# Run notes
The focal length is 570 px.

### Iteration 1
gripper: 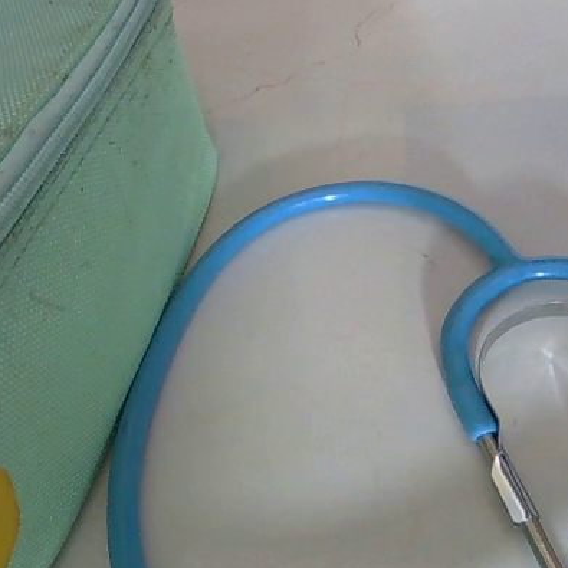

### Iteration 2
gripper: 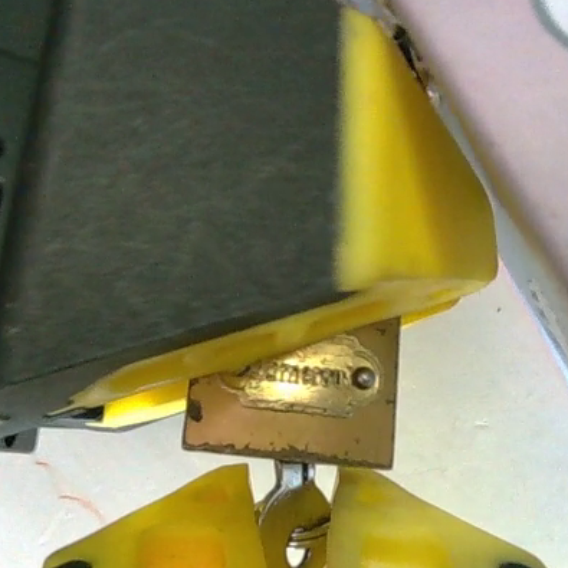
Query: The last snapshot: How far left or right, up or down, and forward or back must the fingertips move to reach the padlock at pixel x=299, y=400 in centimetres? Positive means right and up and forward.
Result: [+0.0, +2.5, -0.6]
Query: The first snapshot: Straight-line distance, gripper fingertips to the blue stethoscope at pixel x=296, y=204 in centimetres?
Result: 15.3
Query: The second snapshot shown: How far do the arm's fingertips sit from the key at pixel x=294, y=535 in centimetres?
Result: 1.2
